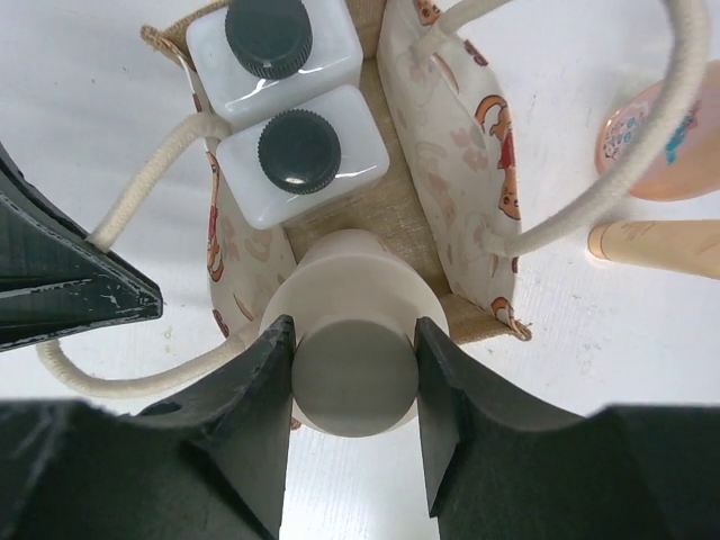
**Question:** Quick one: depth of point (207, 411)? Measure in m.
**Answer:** 0.071 m

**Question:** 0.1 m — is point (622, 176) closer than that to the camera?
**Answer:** no

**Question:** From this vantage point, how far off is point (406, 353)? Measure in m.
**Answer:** 0.130 m

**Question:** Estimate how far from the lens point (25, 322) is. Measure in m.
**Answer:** 0.188 m

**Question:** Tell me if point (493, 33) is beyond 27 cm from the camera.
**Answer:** yes

